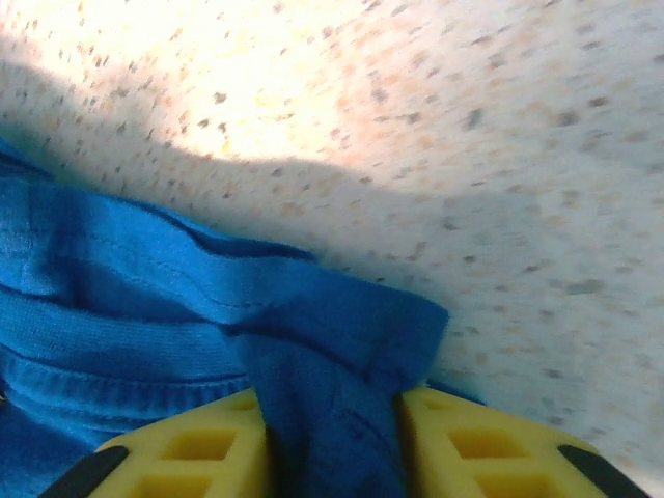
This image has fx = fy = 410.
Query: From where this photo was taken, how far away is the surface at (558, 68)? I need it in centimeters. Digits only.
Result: 9.1
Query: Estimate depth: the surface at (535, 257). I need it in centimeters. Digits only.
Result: 9.4
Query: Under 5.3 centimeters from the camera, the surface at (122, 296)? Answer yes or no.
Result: no
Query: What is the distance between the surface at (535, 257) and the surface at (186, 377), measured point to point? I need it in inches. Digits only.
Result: 4.0
